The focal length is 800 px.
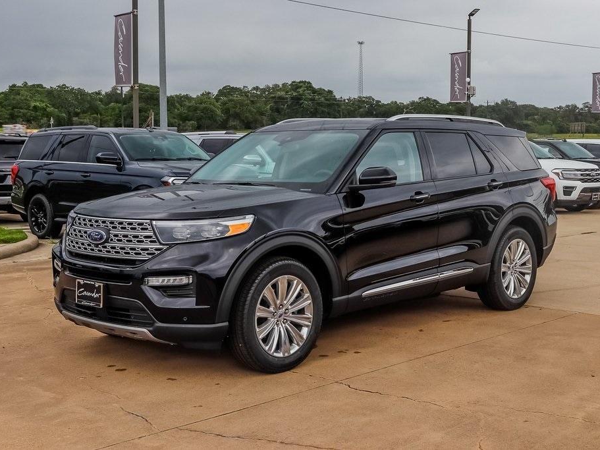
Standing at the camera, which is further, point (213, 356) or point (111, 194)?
point (111, 194)

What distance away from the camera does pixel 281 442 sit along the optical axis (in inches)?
164

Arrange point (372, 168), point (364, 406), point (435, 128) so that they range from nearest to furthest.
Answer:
point (364, 406), point (372, 168), point (435, 128)

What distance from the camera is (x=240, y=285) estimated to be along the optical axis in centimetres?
513

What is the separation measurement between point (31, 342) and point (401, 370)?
296 centimetres

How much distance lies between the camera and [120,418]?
15.0 ft

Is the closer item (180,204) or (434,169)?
(180,204)

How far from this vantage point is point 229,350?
5693 mm

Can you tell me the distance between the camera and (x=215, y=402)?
4821 millimetres

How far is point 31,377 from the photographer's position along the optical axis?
541 cm

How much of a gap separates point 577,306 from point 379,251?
8.36 feet

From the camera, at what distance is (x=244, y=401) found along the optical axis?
4.83 metres

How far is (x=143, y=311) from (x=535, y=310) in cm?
391

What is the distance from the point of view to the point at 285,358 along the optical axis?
5364mm

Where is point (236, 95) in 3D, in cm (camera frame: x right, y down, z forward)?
(-440, -889, 5511)

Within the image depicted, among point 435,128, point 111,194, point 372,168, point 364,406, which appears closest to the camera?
point 364,406

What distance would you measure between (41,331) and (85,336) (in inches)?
18.1

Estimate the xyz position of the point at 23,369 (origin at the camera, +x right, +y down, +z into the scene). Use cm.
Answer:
(-193, 101, 560)

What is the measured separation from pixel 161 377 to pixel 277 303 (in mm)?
930

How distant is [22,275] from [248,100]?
146ft

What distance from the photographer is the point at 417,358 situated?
226 inches

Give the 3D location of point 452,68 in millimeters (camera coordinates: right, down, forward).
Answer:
(6646, -6818, 34845)
